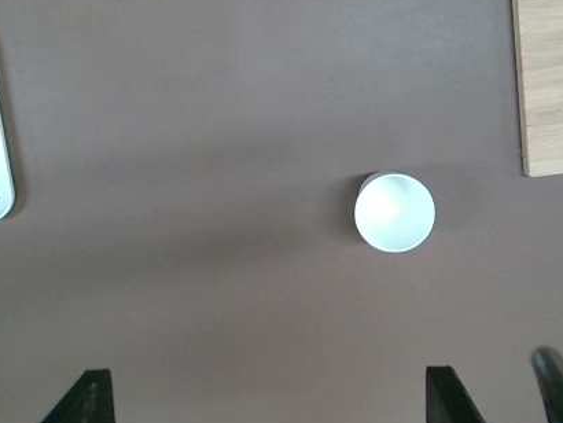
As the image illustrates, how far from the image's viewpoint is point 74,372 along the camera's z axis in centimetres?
66.0

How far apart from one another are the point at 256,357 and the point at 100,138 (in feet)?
1.013

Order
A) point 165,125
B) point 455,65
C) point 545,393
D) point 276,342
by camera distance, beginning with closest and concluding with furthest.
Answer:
point 545,393 → point 455,65 → point 165,125 → point 276,342

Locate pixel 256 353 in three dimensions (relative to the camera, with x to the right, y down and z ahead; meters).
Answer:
(-0.029, 0.167, 0.637)

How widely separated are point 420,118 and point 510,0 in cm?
15.1

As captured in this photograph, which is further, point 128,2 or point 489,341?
point 489,341

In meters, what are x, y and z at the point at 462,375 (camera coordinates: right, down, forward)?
(0.213, 0.193, 0.627)

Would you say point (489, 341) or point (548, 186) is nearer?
point (548, 186)

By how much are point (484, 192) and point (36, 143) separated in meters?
0.499

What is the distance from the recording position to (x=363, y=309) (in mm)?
616

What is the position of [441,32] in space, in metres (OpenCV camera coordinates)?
(0.168, -0.188, 0.540)

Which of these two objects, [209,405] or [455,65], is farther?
[209,405]

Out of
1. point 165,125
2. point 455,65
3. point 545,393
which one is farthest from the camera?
point 165,125

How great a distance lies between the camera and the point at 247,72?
0.564 metres

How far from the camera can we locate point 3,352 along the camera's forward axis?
25.97 inches

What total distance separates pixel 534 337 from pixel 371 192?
0.916 ft

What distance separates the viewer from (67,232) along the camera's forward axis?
2.030ft

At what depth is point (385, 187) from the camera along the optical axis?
516mm

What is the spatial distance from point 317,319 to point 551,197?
0.295 metres

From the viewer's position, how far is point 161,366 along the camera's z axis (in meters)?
0.649

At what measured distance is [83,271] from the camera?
629mm

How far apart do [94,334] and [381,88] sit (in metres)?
0.438

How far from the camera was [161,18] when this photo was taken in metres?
0.557
